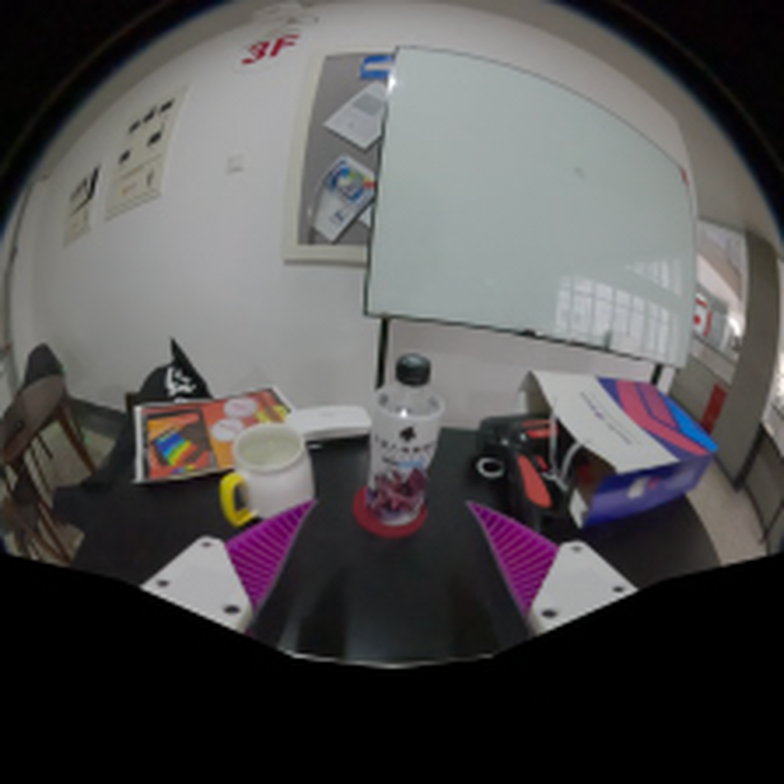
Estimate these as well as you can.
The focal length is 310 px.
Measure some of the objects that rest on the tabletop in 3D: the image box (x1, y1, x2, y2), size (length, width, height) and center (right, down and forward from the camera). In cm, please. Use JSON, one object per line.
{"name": "white mug", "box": [220, 424, 315, 525], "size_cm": [10.7, 8.5, 8.8], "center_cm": [-14.0, 9.7, 32.1]}

